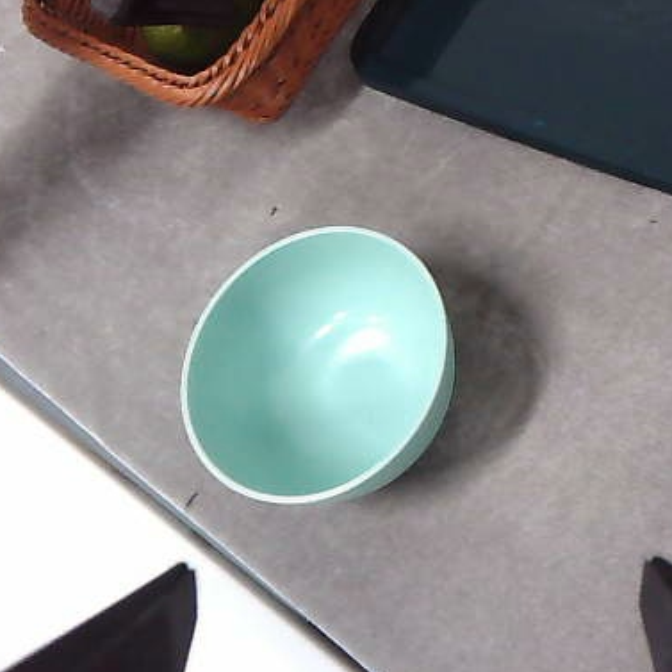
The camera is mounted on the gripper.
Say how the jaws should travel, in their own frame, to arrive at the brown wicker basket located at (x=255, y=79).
left 84 mm; up 73 mm; forward 339 mm
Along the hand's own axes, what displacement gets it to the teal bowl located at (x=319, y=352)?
left 47 mm; down 48 mm; forward 259 mm
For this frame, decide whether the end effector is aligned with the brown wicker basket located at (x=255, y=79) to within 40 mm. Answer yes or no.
no
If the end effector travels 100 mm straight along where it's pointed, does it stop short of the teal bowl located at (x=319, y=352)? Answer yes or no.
yes
